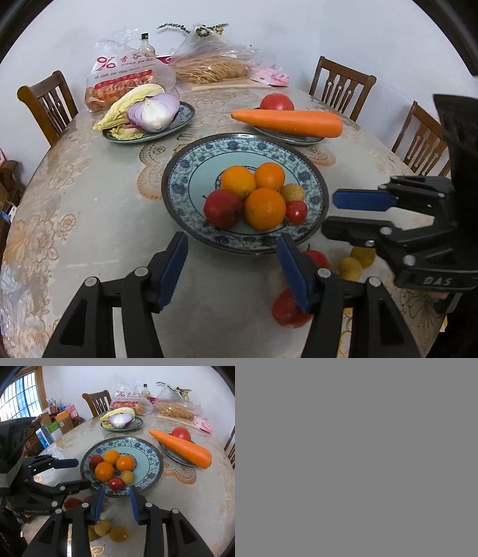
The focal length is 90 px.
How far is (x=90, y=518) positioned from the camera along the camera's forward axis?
6.4cm

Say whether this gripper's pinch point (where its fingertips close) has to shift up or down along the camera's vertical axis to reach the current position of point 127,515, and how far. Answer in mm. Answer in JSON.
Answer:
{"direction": "down", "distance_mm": 43}

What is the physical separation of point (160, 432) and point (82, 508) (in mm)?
230

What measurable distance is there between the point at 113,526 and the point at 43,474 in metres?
0.250

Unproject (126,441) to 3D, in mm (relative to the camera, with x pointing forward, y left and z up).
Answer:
(244, -25, 66)

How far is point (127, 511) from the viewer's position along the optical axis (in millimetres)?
130

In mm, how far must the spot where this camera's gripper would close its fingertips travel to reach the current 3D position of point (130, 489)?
23

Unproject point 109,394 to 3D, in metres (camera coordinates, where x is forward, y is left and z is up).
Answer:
(0.813, 0.103, 0.818)

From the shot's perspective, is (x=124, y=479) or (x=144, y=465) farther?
(x=144, y=465)

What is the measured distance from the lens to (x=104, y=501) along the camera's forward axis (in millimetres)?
147

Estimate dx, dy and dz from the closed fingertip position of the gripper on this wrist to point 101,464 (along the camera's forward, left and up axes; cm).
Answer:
(2.6, 2.9, 3.7)

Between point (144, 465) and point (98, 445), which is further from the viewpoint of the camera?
point (98, 445)

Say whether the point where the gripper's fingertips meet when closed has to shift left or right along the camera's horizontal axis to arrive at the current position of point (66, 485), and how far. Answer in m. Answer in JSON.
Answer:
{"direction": "left", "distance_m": 0.072}

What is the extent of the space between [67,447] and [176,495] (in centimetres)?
34.4

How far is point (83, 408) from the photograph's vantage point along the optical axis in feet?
4.344

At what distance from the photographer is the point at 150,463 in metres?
0.185

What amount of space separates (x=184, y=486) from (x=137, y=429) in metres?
0.263

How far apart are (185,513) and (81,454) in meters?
0.285

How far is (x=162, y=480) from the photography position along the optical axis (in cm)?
16.2

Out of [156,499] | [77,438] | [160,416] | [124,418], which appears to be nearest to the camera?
[156,499]

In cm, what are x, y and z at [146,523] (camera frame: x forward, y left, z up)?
(6.6, -2.5, -5.3)

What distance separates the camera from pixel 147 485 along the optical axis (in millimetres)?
140

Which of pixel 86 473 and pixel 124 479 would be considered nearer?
pixel 124 479

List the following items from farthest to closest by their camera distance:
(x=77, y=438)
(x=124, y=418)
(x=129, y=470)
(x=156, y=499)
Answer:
1. (x=77, y=438)
2. (x=124, y=418)
3. (x=129, y=470)
4. (x=156, y=499)

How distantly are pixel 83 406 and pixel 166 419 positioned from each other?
1483mm

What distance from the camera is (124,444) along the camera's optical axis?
24.2 centimetres

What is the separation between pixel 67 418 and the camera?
1.369m
